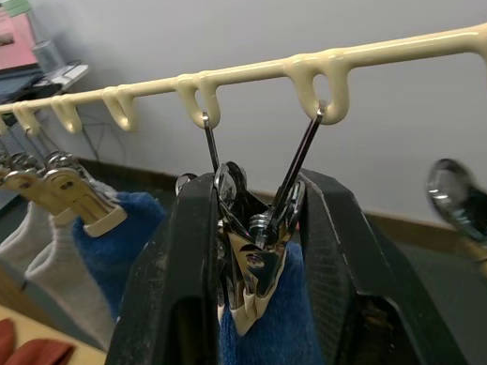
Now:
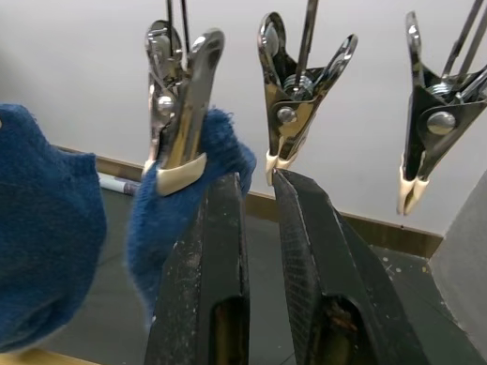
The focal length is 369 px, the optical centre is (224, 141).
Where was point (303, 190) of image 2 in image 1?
on the gripper
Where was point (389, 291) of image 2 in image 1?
on the gripper
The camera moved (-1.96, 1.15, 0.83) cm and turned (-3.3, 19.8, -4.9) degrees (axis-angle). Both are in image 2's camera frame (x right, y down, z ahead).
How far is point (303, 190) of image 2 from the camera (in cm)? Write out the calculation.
In image 1: it moves with the camera, so can't triangulate
Estimated depth ≈ 8.6 cm
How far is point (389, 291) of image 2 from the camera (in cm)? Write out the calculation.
In image 1: it moves with the camera, so can't triangulate
Estimated depth ≈ 6.4 cm
